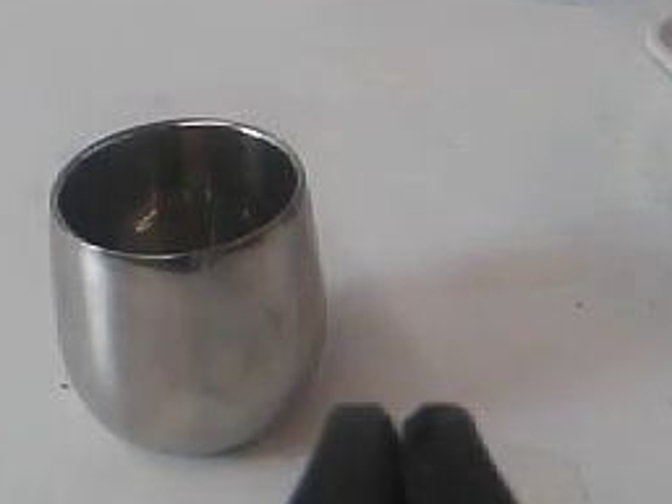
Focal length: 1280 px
The estimated depth of pixel (189, 296) from the camera is 31.9 centimetres.
Pixel (558, 129) has a depth from the camera of 50.1 centimetres.
Pixel (74, 317) lies at roughly 33.6 centimetres from the camera.
As far as I can tell, pixel (171, 48) is 56.9 centimetres from the camera.
The estimated distance from pixel (189, 296) to pixel (74, 317) is 3.6 centimetres.
The depth of pixel (278, 390) is 35.1 centimetres.
